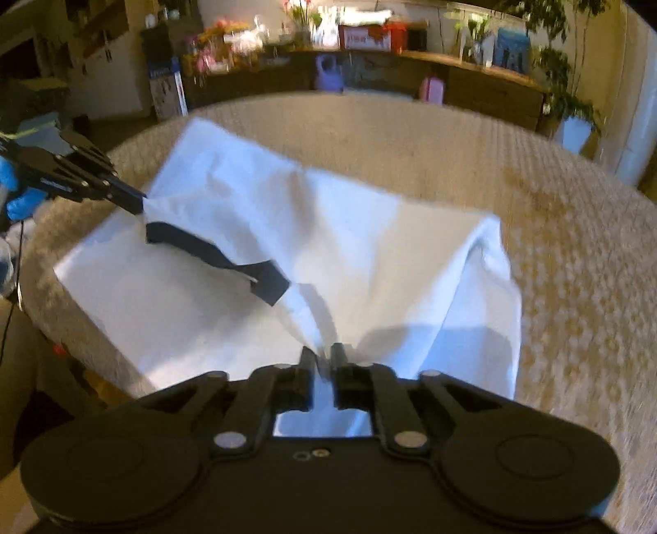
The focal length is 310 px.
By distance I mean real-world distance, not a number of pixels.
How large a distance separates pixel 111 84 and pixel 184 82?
1457 mm

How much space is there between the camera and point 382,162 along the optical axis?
358mm

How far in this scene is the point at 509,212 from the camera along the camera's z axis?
0.955ft

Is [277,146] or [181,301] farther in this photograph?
[277,146]

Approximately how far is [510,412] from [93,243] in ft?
1.30

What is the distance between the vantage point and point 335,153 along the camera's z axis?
377mm

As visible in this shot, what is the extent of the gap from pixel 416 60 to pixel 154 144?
1.39m

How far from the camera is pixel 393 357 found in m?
0.16

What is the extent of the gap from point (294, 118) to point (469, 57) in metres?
1.30

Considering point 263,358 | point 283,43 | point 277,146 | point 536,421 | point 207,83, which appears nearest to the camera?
point 536,421

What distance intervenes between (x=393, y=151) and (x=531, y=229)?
20.7 centimetres

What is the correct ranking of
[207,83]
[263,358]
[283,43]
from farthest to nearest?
1. [207,83]
2. [283,43]
3. [263,358]

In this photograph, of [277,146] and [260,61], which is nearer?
[277,146]

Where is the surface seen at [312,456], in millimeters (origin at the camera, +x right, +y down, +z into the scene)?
(-3, 36, 55)

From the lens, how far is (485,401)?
0.07 m

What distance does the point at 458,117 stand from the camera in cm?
49.6

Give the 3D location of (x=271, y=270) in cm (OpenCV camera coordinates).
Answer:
(-3.9, -0.9, 21.2)

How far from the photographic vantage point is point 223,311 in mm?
206

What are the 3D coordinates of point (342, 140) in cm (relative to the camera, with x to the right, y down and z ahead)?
(2.3, -20.6, 40.7)

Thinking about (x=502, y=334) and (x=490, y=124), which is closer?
(x=502, y=334)

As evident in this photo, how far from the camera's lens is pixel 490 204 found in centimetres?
29.9

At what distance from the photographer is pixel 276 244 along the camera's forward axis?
225 mm

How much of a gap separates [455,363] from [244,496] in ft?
0.54
